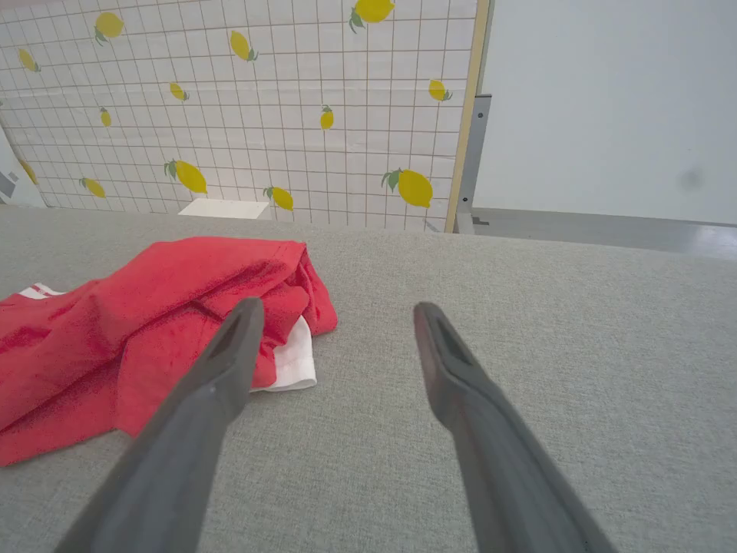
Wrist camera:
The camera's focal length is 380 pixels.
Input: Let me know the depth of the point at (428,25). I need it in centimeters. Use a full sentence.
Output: From the viewpoint of this photo, the point at (428,25) is 71.6 cm away.
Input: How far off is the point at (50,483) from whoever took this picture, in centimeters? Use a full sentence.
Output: Along the camera's viewing axis, the point at (50,483) is 18.9 cm out.
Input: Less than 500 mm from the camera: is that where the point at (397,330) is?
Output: Yes.
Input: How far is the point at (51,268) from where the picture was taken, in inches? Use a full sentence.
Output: From where the picture was taken, the point at (51,268) is about 13.6 in away.
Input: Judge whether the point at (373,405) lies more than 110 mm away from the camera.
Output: Yes.
